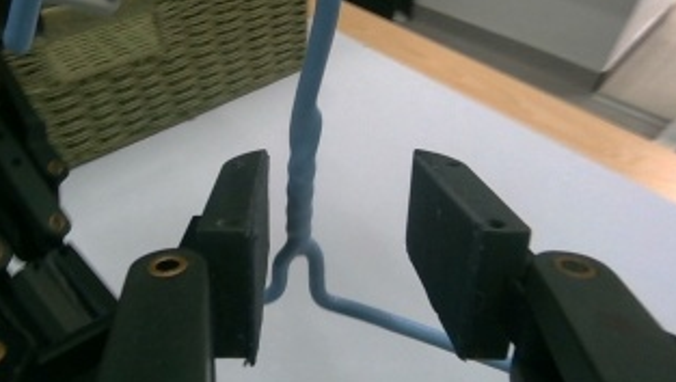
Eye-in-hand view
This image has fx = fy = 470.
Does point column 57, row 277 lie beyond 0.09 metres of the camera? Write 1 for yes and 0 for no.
1

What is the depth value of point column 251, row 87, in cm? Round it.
The camera is 43 centimetres from point column 251, row 87.

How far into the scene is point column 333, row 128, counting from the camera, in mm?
About 406 millimetres from the camera.

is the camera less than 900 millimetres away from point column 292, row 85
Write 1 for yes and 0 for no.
1

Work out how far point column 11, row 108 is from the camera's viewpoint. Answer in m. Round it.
The depth is 0.16 metres.

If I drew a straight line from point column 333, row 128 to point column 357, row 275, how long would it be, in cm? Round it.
About 15 centimetres apart.

